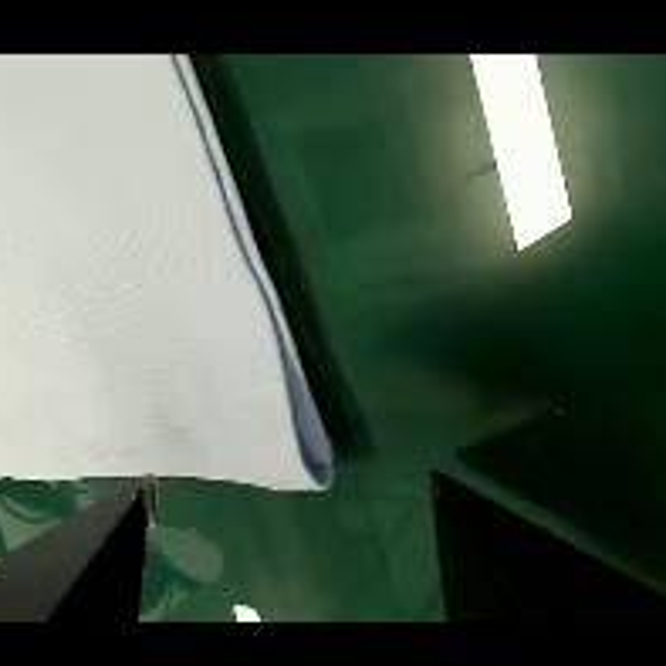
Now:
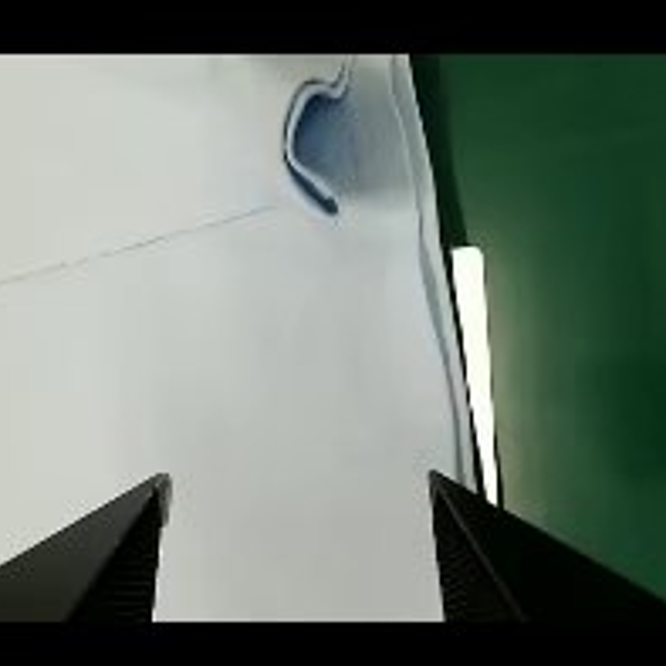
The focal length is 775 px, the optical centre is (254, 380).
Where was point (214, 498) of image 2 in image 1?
[56, 355]
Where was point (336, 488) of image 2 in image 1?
[162, 313]
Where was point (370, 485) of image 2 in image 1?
[193, 299]
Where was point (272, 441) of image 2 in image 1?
[83, 271]
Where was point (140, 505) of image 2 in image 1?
on the gripper
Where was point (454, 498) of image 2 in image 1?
on the gripper
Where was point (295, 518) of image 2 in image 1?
[136, 359]
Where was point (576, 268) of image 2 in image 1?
out of view
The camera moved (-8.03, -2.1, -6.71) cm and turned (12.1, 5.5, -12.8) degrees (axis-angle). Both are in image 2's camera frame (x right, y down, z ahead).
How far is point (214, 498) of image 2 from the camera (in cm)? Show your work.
Match in image 1: (56, 355)
Lens distortion: small
Without the rotation = (56, 355) rotated by (-12.1, -5.5, 12.8) degrees = (-35, 467)
Shift in x = -35 - 214 = -249 px
Pixels from centre = -35 - 254 = -289 px
Depth = (focal length · move right - pixels from centre · move ahead) / shift = (775 · (-8.03) - (-289) · (-6.71)) / (-249) = (-6223.25 - 1939.19) / (-249) = -8162.44 / (-249) = 32.8 cm
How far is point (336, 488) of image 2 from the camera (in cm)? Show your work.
Match in image 1: (162, 313)
Lens distortion: small
Without the rotation = (162, 313) rotated by (-12.1, -5.5, 12.8) degrees = (85, 449)
Shift in x = 85 - 336 = -251 px
Pixels from centre = 85 - 254 = -169 px
Depth = (focal length · move right - pixels from centre · move ahead) / shift = (775 · (-8.03) - (-169) · (-6.71)) / (-251) = (-6223.25 - 1133.99) / (-251) = -7357.24 / (-251) = 29.3 cm
